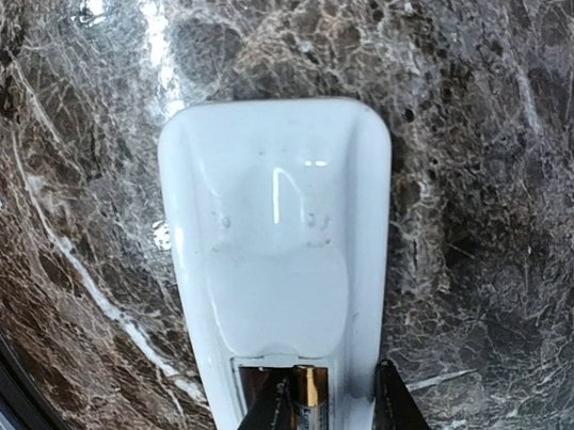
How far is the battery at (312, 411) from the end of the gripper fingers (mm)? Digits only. 12
